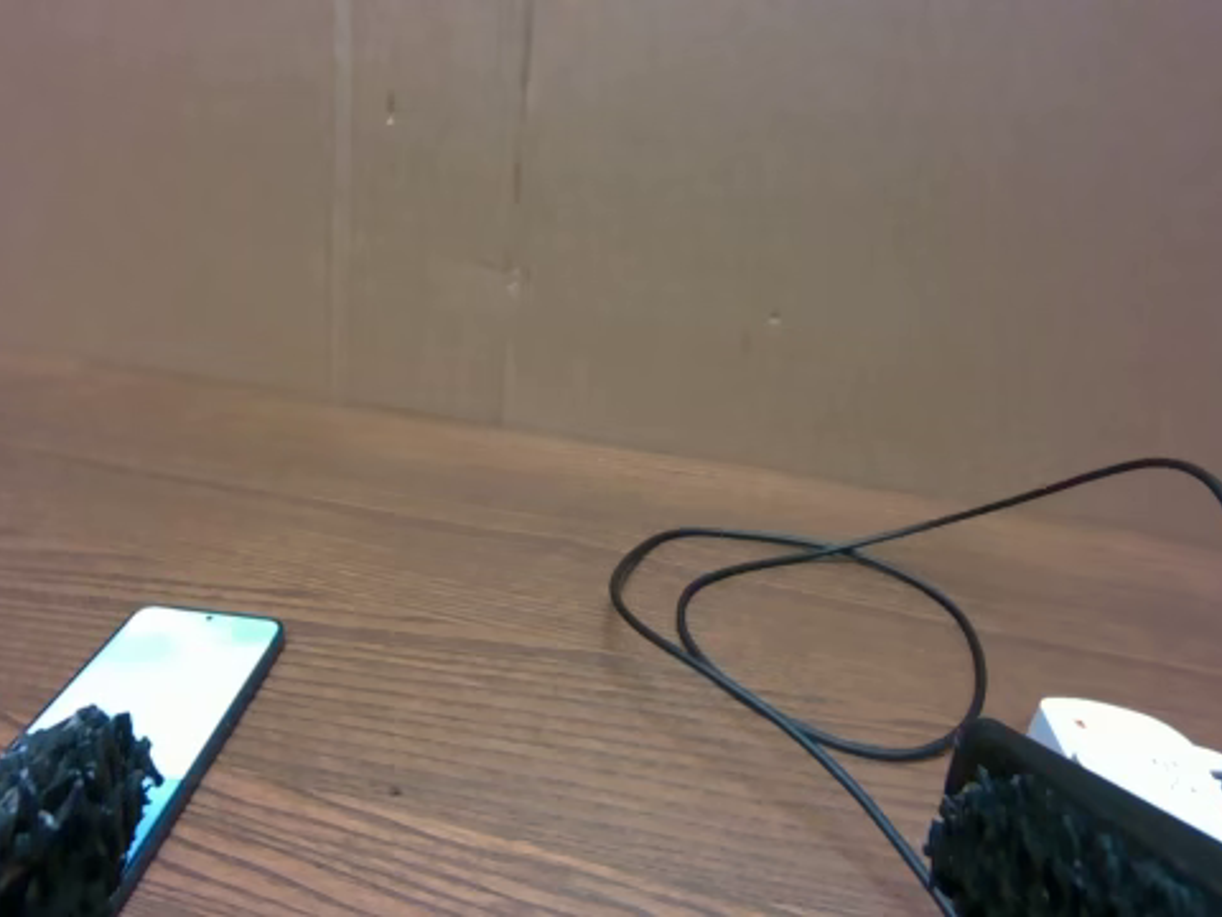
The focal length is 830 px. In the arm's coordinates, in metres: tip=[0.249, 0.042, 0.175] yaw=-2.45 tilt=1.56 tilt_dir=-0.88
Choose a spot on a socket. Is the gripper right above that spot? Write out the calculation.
Socket: at (1169, 755)
Going straight down, the gripper lands: below the picture
Gap right in the picture ~ 0.236 m
Gap up in the picture ~ 0.152 m
Picture right, in the arm's axes = (cos(yaw), sin(yaw)) = (cos(-2.45), sin(-2.45)) = (-0.770, -0.638)
Picture up, in the arm's axes = (-sin(yaw), cos(yaw)) = (0.638, -0.770)
Move = gap right * picture right + gap up * picture up = 0.236 * (-0.770, -0.638) + 0.152 * (0.638, -0.770) = (-0.085, -0.268) m
Target = tip + move = (0.249, 0.042) + (-0.085, -0.268) = (0.164, -0.226) m
Length of the move = sqrt((-0.085)**2 + (-0.268)**2) = 0.281 m
Lined up (within 0.02 m)? 0.281 >= 0.02, so no
